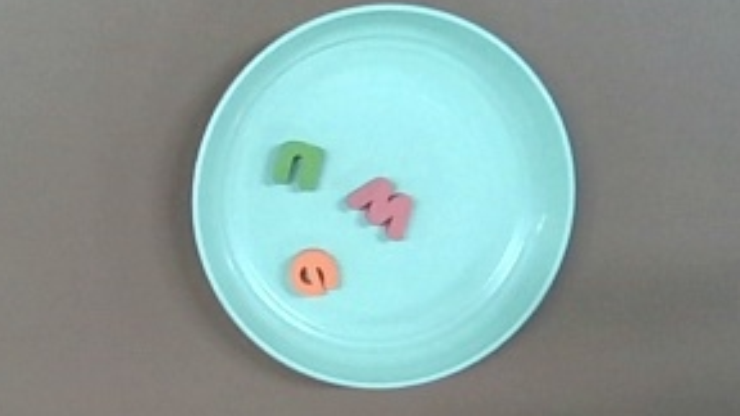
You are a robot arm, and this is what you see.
Operator: Depth of the blue plate from the viewer in inches? Answer in JSON.
Robot: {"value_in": 20.4}
Operator: Can you estimate how wide the blue plate actually is in inches? Answer in JSON.
Robot: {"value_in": 7.8}
